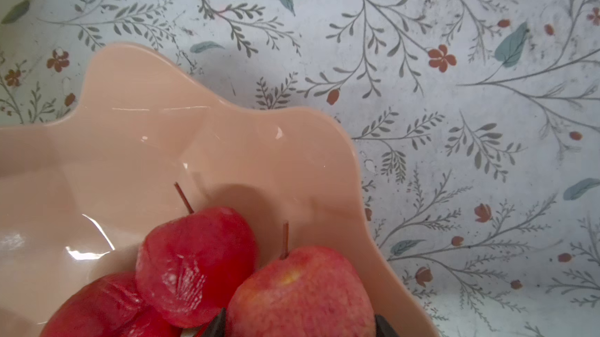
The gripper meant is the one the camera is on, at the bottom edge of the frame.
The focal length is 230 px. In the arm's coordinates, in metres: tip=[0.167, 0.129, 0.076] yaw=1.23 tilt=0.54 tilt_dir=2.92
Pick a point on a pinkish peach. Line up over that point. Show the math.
Pinkish peach: at (294, 288)
Spot straight below the gripper: (301, 330)
Offset right in the picture ≈ -0.003 m
Offset up in the picture ≈ 0.019 m
Picture right, in the arm's axes = (cos(yaw), sin(yaw)) = (cos(1.23), sin(1.23)) = (0.334, 0.942)
Picture up, in the arm's axes = (-sin(yaw), cos(yaw)) = (-0.942, 0.334)
Move = offset right × picture right + offset up × picture up = -0.003 × (0.334, 0.942) + 0.019 × (-0.942, 0.334) = (-0.019, 0.004) m
Goal = tip + move = (0.167, 0.129) + (-0.019, 0.004) = (0.148, 0.133) m
Distance to move = √((-0.019)² + 0.004²) = 0.019 m
Already lined up (within 0.02 m)? 0.019 < 0.02, so yes
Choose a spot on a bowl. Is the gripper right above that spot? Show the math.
Bowl: at (132, 155)
Spot straight below the gripper: (301, 330)
Offset right in the picture ≈ -0.101 m
Offset up in the picture ≈ 0.076 m
Picture right, in the arm's axes = (cos(yaw), sin(yaw)) = (cos(1.23), sin(1.23)) = (0.334, 0.942)
Picture up, in the arm's axes = (-sin(yaw), cos(yaw)) = (-0.942, 0.334)
Move = offset right × picture right + offset up × picture up = -0.101 × (0.334, 0.942) + 0.076 × (-0.942, 0.334) = (-0.105, -0.070) m
Goal = tip + move = (0.167, 0.129) + (-0.105, -0.070) = (0.062, 0.059) m
Distance to move = √((-0.105)² + (-0.070)²) = 0.126 m
Lined up (within 0.02 m)? 0.126 ≥ 0.02, so no
